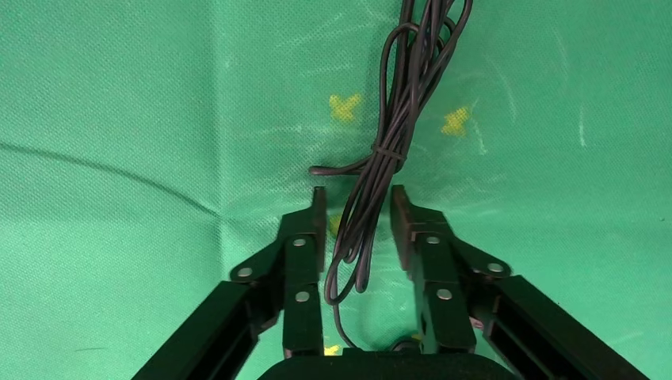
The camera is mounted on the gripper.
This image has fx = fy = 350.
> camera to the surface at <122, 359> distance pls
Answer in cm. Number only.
17.8
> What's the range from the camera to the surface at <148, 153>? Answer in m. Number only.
0.145
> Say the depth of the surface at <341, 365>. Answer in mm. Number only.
62
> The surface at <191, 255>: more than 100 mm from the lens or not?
yep
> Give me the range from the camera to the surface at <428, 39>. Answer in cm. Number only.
13.8
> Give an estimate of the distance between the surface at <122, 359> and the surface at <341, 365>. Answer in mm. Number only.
171
